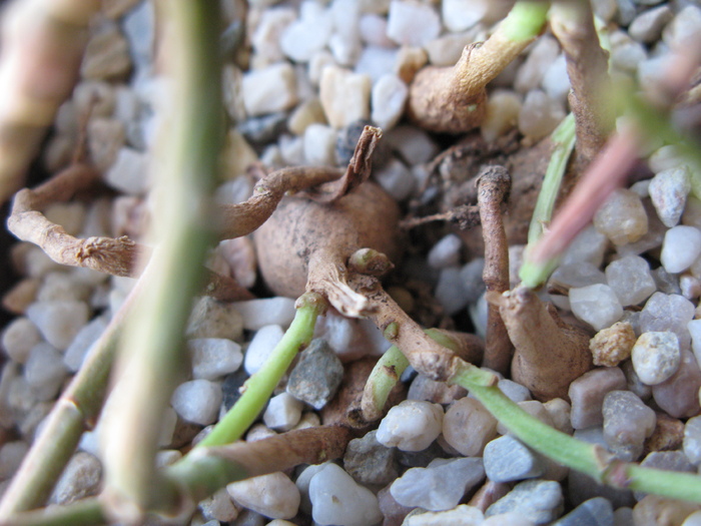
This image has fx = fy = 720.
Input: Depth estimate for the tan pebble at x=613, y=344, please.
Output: 0.077m
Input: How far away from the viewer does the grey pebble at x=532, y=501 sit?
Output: 0.070m
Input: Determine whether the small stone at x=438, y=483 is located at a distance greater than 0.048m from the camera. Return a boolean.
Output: true
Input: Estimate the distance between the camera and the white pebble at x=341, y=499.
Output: 0.076m
